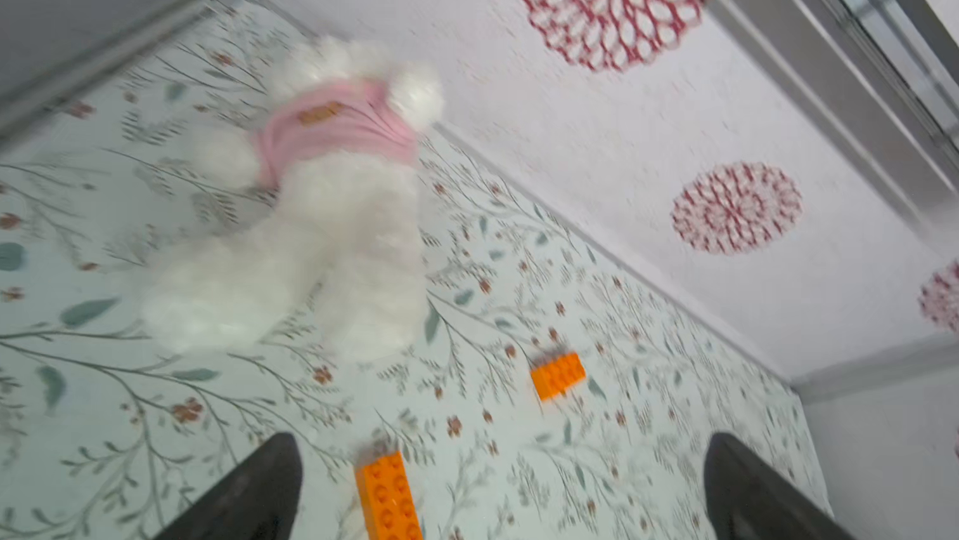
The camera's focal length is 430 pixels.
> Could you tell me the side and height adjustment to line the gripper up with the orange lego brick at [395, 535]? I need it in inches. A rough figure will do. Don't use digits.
three inches to the left, ten inches down
